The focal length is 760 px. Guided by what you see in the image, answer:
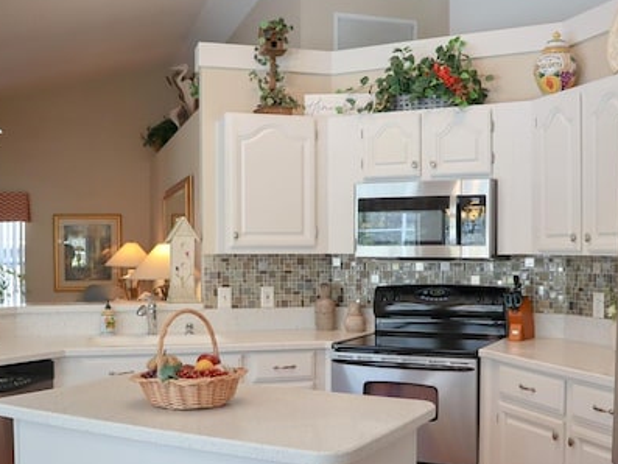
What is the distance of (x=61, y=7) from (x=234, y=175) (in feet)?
7.34

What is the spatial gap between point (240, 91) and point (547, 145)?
1.78 m

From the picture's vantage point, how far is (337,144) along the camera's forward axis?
161 inches

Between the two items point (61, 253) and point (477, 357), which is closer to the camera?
point (477, 357)

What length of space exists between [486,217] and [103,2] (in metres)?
3.29

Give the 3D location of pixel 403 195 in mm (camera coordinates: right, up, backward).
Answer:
(486, 185, -3892)

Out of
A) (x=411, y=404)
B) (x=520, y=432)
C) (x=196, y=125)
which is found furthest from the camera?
(x=196, y=125)

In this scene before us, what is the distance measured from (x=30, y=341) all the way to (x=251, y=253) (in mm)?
1217

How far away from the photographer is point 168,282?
15.6ft

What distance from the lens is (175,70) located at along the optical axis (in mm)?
5974

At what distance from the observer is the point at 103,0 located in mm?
5412

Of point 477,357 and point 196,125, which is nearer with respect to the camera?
point 477,357

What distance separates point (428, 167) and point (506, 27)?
1543 millimetres

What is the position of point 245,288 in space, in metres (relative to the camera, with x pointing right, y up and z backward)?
(-0.37, -0.33, -4.34)

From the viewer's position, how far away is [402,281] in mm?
4321

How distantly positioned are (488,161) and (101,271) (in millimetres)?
5832

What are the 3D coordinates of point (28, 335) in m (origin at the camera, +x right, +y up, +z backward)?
(-1.48, -0.55, -3.96)

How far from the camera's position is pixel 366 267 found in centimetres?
441

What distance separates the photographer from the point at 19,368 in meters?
3.30

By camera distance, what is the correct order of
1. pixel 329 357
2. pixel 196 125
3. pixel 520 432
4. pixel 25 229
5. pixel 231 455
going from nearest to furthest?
pixel 231 455
pixel 520 432
pixel 329 357
pixel 196 125
pixel 25 229

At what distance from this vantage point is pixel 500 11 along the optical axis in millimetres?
4900

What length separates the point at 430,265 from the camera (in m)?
4.27

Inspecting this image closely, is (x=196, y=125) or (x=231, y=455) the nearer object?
(x=231, y=455)
